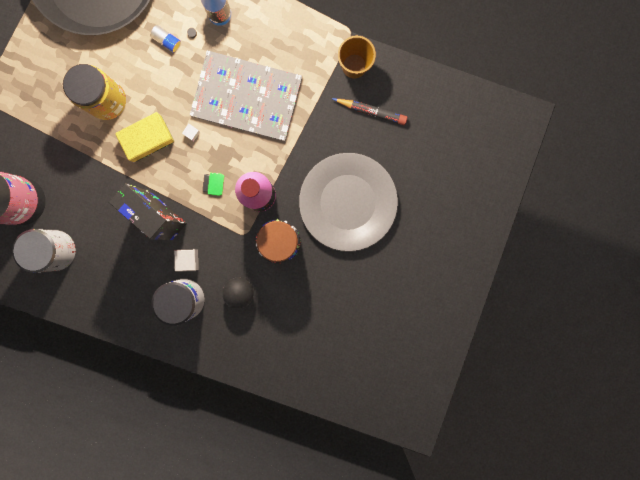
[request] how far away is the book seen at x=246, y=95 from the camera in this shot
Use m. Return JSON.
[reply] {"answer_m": 1.36}
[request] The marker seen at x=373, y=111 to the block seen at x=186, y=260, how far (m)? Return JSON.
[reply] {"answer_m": 0.43}
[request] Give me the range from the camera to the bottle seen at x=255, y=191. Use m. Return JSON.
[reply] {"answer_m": 1.19}
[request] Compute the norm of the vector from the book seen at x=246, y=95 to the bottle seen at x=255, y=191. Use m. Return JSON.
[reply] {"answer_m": 0.25}
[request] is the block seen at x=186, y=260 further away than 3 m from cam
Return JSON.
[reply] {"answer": false}
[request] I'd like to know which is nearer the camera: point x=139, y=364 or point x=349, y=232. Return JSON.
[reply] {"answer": "point x=349, y=232"}
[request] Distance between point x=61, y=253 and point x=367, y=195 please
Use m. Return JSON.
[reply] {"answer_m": 0.55}
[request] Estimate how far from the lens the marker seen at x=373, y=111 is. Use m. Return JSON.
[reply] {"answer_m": 1.35}
